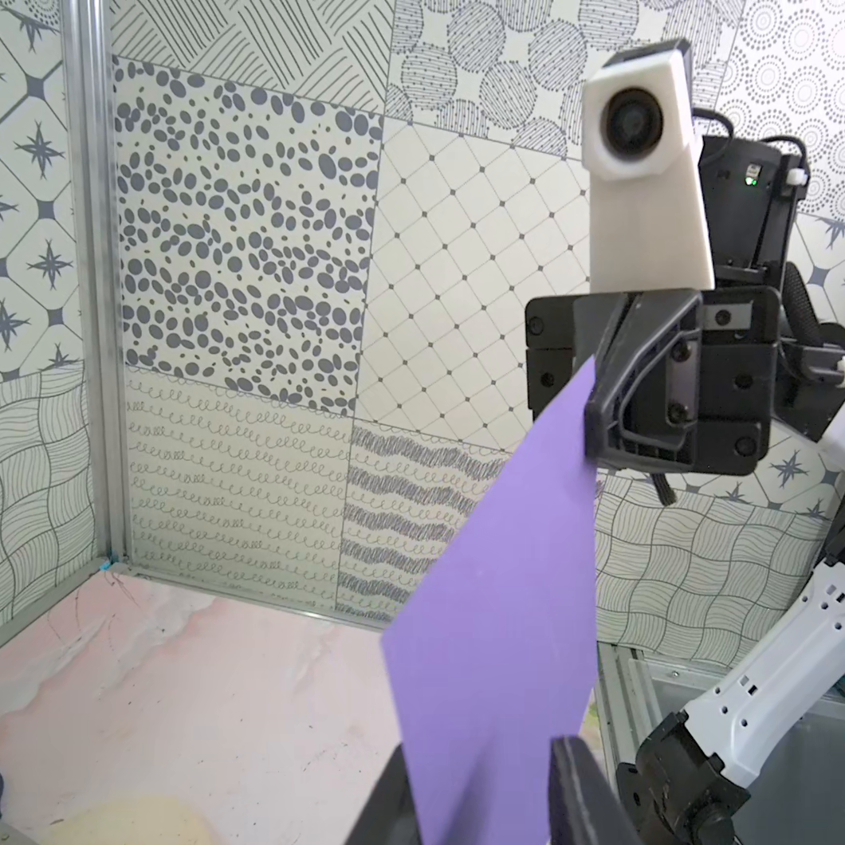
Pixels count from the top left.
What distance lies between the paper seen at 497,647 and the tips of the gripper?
roughly 1.9 centimeters
